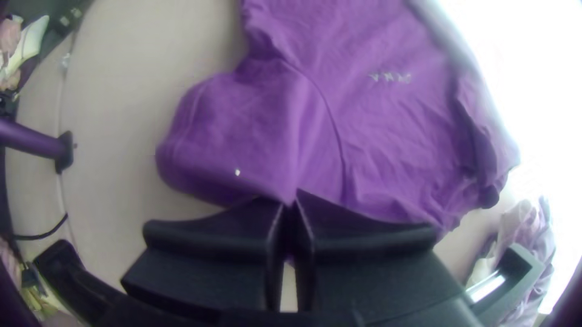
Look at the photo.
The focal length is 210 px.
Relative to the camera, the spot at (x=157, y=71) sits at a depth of 0.184 meters.
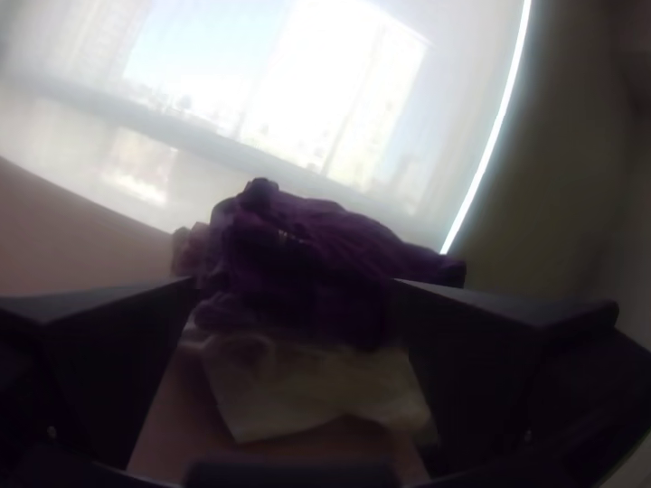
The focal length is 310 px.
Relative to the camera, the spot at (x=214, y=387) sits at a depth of 0.238 meters.
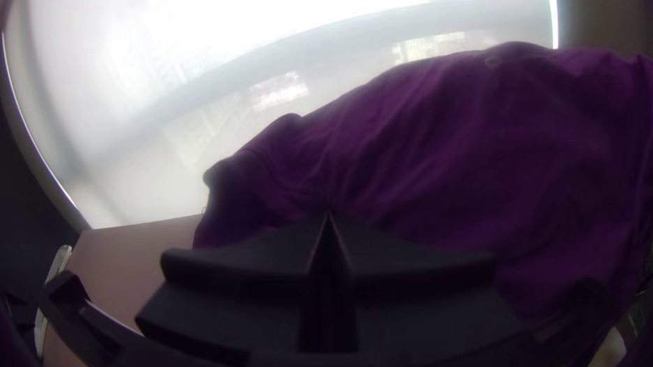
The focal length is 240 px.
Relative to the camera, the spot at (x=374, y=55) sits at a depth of 0.335 meters.
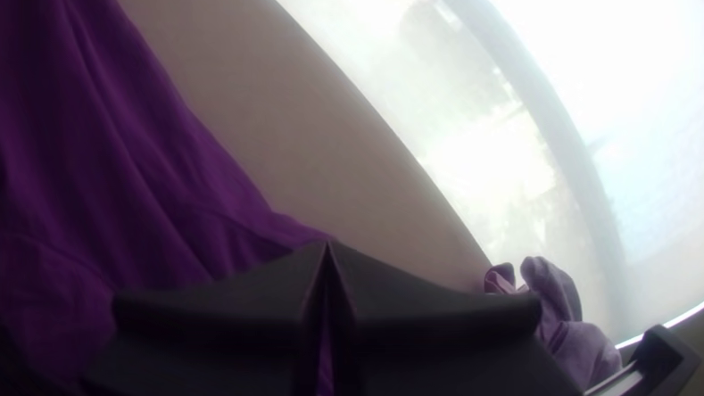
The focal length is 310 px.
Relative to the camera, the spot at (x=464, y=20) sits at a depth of 0.353 meters.
